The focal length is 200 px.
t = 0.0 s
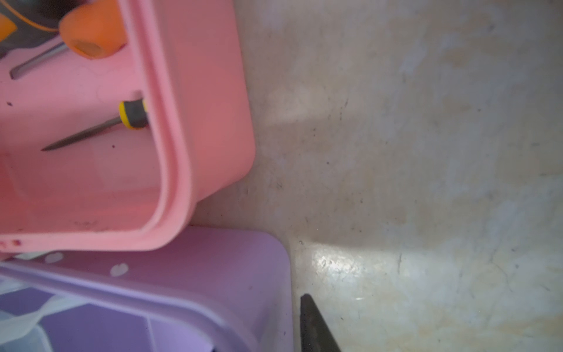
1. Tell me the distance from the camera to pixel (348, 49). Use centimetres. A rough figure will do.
9
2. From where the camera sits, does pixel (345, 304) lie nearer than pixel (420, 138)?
no
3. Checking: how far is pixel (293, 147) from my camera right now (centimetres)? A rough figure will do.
11
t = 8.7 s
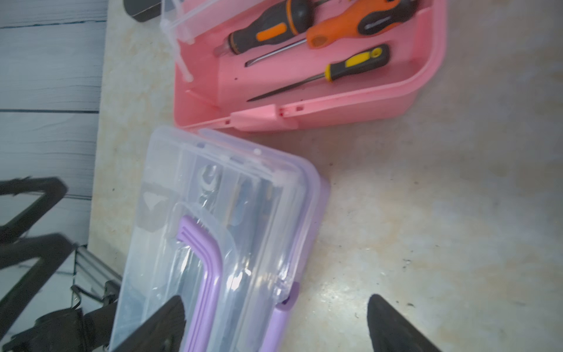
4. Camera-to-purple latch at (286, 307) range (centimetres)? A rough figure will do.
15
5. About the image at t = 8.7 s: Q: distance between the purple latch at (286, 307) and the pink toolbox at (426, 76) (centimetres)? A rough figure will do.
17
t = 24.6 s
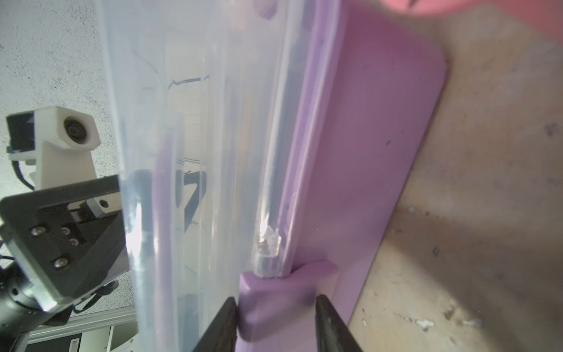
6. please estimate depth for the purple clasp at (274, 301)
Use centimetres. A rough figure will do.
8
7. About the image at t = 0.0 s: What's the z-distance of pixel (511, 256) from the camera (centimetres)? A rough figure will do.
9
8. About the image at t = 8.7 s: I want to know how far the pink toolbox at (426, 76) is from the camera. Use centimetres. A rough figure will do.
12
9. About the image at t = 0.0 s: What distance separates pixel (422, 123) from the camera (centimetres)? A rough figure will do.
9
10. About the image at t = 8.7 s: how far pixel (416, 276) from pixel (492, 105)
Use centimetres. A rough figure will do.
15
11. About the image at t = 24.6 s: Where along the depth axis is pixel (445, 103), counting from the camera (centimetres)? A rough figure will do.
9
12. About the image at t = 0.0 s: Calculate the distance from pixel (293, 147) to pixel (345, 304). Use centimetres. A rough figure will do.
10
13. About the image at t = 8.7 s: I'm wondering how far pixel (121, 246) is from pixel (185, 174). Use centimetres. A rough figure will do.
42
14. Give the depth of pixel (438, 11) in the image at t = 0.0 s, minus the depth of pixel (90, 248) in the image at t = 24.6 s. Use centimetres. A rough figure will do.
-3
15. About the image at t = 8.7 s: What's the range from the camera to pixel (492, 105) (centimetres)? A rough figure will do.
16
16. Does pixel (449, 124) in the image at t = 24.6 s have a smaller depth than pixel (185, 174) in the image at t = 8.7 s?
yes
